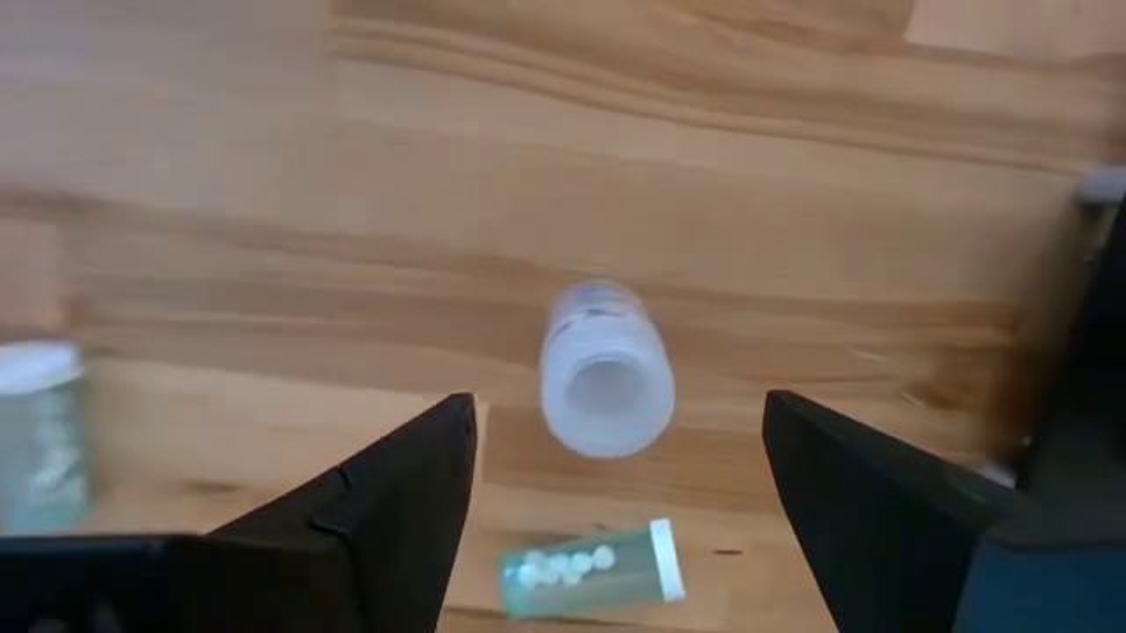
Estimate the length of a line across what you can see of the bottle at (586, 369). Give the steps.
Real span: about 2.9 cm
Edges: (540, 374), (667, 363)
Apparent span = sqrt((667 - 540)^2 + (374 - 363)^2) = 127 px
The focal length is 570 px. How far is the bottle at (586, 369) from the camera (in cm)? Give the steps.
Depth = focal length * real span / apparent span = 570 * 2.9 / 127 = 13.0 cm
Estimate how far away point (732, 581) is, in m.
0.226
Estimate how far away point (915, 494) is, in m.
0.067
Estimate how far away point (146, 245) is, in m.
0.185
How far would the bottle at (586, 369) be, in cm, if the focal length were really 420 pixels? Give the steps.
Depth = focal length * real span / apparent span = 420 * 2.9 / 127 = 9.6 cm
